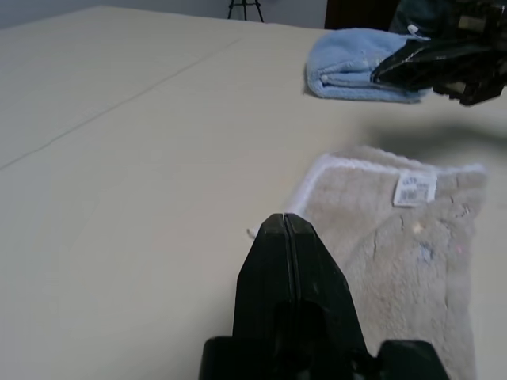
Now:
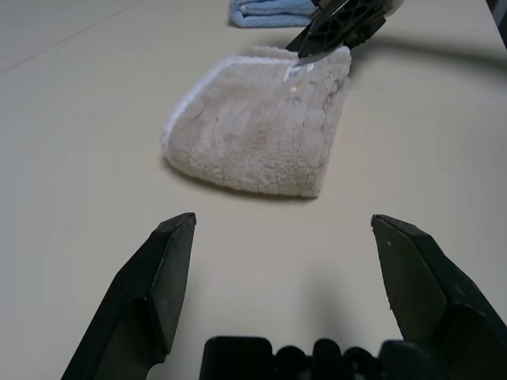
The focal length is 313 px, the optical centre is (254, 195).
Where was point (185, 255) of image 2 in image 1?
on the gripper
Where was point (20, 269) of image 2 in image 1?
out of view
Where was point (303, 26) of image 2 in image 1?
[391, 103]
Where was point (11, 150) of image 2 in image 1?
[71, 235]
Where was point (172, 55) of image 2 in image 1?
[247, 125]
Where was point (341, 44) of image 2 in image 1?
[465, 150]
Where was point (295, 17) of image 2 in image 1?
[383, 92]
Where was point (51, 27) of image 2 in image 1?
[124, 80]
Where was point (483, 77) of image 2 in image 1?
out of view
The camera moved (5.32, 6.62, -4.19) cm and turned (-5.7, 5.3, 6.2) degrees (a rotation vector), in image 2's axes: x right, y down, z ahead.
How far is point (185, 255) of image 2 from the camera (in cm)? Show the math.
Match in image 1: it moves with the camera, so can't triangulate
Depth by eye ≈ 10.8 cm
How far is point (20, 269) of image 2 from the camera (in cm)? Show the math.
Match in image 1: out of view, so can't triangulate
Depth by eye ≈ 19.6 cm
